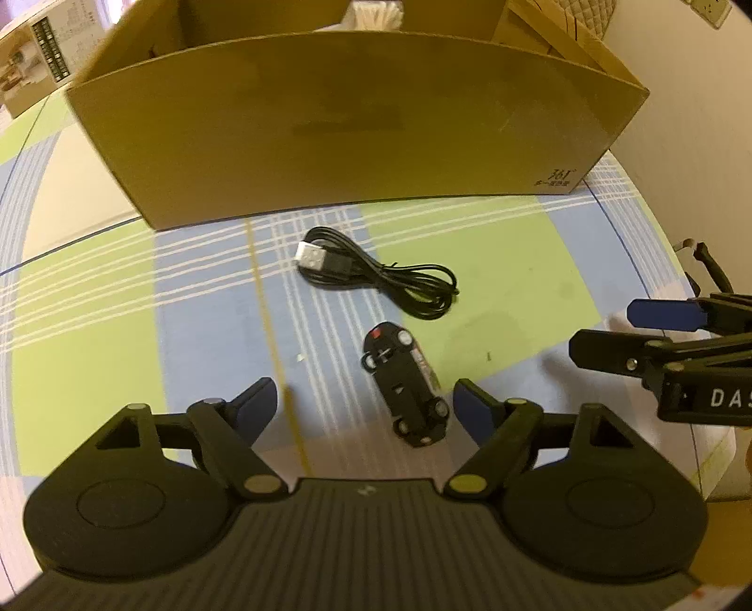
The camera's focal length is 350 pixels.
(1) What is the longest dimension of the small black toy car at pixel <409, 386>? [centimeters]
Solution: Approximately 6.8 centimeters
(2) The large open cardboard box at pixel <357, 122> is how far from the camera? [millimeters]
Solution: Approximately 160 millimeters
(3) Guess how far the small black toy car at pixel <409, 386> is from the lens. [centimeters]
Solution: Approximately 16.3 centimeters
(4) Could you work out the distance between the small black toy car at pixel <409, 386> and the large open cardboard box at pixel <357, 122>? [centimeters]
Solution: Approximately 13.2 centimeters
